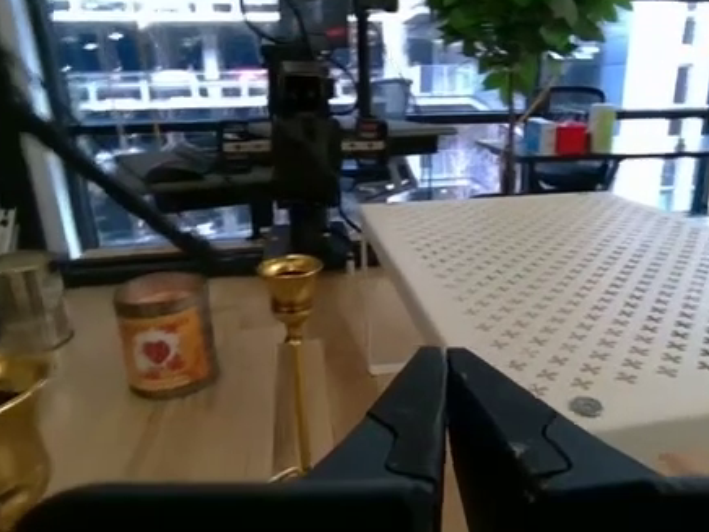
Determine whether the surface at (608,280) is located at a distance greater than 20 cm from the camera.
yes
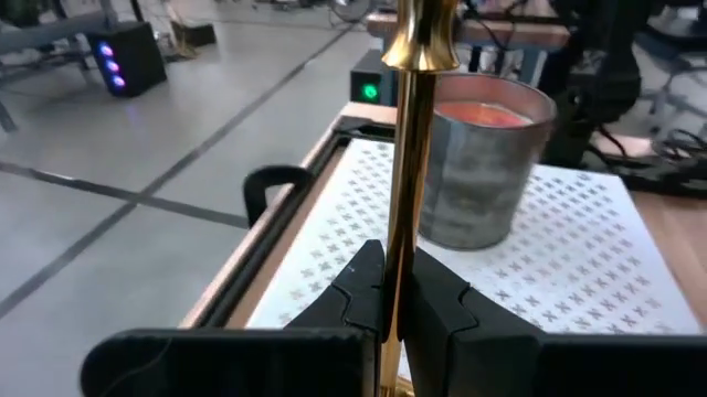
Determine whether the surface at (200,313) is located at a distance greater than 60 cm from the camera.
no
